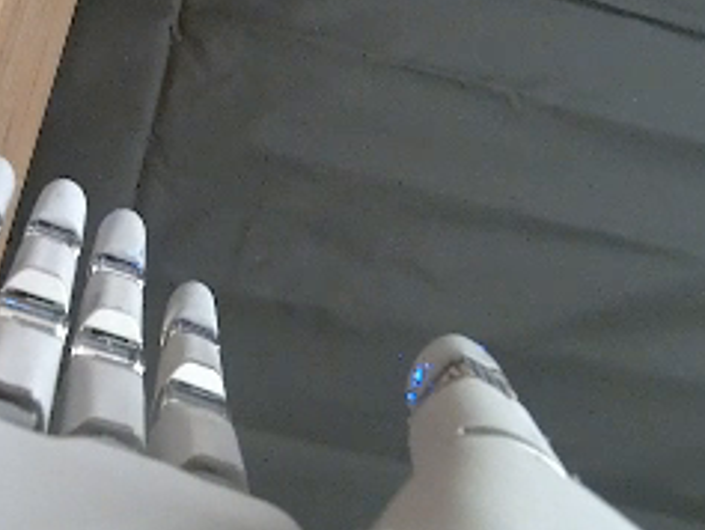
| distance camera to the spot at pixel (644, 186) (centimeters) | 64.2 |
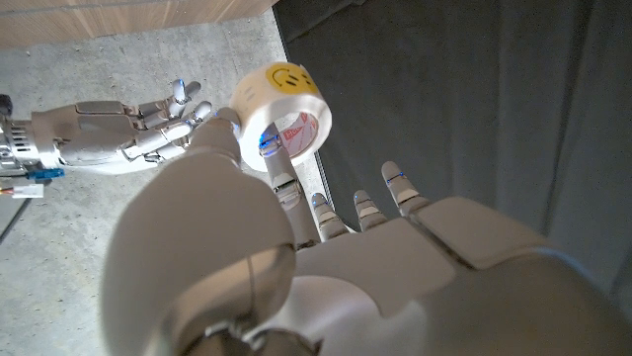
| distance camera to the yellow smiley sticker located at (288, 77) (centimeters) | 13.3 |
